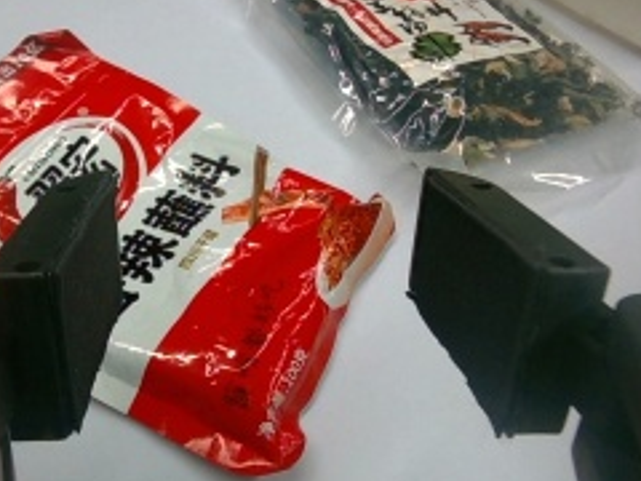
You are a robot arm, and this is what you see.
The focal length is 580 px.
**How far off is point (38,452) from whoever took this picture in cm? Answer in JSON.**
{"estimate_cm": 19.3}

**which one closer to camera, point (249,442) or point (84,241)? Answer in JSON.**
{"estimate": "point (84,241)"}

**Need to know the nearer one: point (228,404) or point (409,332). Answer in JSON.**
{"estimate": "point (228,404)"}

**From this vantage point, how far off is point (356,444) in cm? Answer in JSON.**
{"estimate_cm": 22.1}

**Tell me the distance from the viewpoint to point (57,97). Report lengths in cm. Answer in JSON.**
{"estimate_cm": 27.8}

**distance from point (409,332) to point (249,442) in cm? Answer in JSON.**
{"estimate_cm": 8.9}

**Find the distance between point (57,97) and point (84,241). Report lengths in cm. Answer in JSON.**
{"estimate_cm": 23.0}

